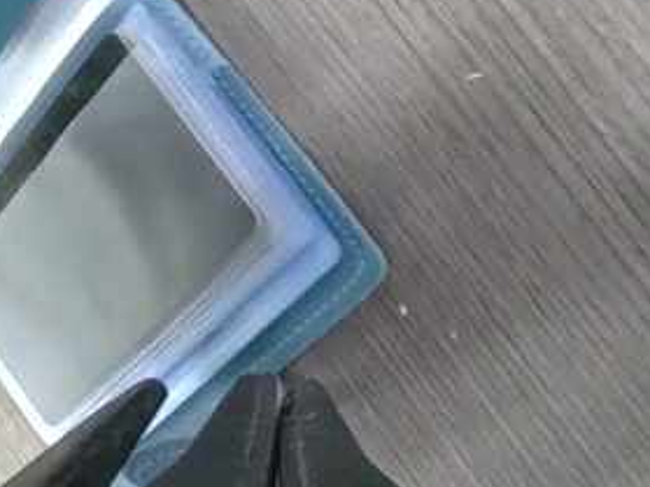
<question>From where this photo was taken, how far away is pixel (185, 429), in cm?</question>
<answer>23.6</answer>
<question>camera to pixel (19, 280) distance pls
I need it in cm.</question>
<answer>24.0</answer>
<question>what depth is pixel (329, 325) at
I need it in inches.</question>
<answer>8.5</answer>
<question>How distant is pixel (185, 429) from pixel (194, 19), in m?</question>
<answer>0.094</answer>
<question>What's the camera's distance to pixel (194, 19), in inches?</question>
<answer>8.7</answer>
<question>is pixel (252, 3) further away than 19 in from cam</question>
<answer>no</answer>
